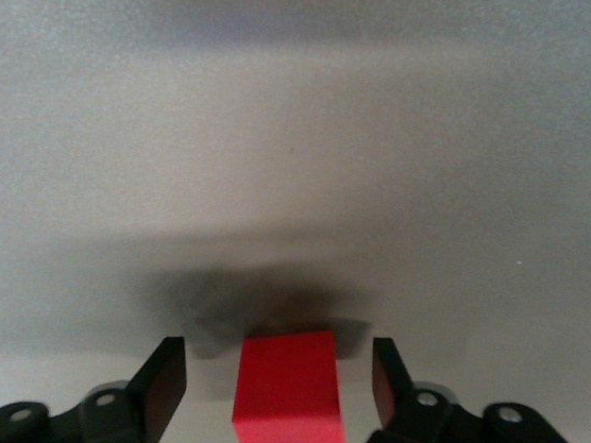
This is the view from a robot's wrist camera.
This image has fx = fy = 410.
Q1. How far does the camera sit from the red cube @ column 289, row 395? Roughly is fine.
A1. Around 13 centimetres

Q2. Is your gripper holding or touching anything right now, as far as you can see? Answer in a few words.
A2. Nothing; there are gaps beside both fingers.

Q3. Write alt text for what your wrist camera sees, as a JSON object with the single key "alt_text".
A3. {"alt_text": "A red block sits between two open black gripper fingers above a plain grey surface marked by soft shadows."}

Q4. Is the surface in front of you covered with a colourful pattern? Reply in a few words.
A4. No, it's plain grey.

